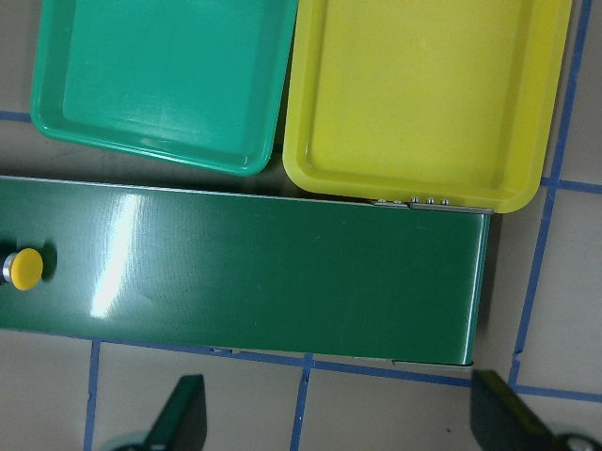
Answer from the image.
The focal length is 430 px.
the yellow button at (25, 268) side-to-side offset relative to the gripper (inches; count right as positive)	-10.7
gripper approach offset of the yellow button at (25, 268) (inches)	9.7
